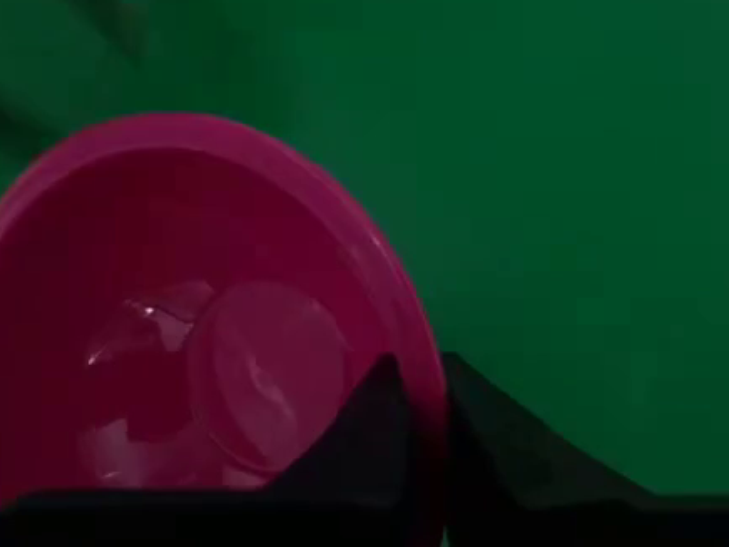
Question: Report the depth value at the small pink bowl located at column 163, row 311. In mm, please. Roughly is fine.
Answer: roughly 141 mm

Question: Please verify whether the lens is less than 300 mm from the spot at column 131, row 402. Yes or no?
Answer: yes

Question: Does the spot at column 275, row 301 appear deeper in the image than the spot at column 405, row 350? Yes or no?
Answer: yes

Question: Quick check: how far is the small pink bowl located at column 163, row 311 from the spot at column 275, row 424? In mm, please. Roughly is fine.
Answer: roughly 41 mm

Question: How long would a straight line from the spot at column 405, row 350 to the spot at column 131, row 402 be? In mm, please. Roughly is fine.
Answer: roughly 87 mm

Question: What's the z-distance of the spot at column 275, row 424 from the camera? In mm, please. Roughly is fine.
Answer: roughly 134 mm

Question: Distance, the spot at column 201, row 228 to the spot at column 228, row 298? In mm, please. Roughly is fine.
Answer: roughly 21 mm

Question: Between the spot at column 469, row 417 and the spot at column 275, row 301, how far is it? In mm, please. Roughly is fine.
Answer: roughly 73 mm

